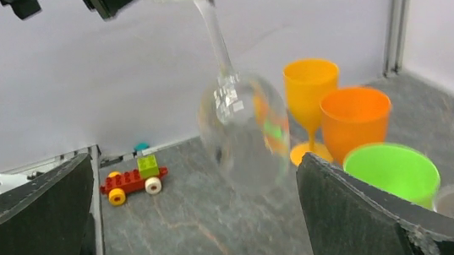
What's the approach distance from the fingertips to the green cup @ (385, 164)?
4.9 in

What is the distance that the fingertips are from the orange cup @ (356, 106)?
16.1 in

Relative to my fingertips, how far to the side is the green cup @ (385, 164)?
7.9 in right

